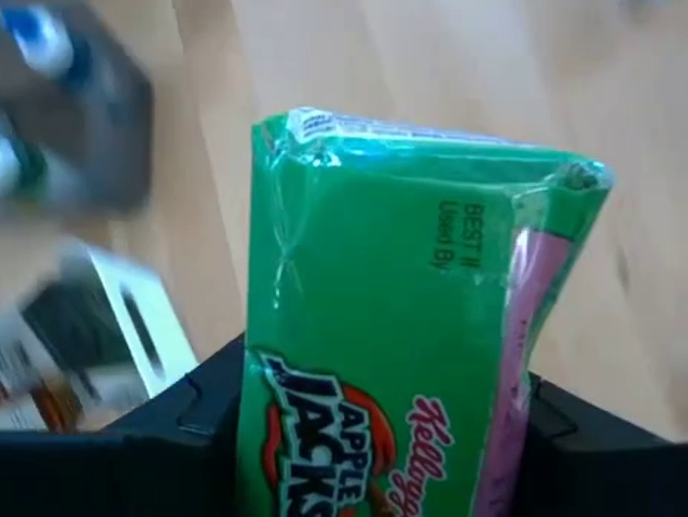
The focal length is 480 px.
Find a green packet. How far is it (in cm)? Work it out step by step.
Position in the image: (422, 223)
Edge pixels: (248, 310), (542, 324)
Apparent size = √((542 - 248)² + (324 - 310)²) = 294 px
Physical size ≈ 3.6 cm
Depth = focal length × physical size / apparent size = 480 × 3.6 / 294 = 5.9 cm
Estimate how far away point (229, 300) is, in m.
0.342
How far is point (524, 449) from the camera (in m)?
0.061
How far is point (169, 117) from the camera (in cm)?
37.4
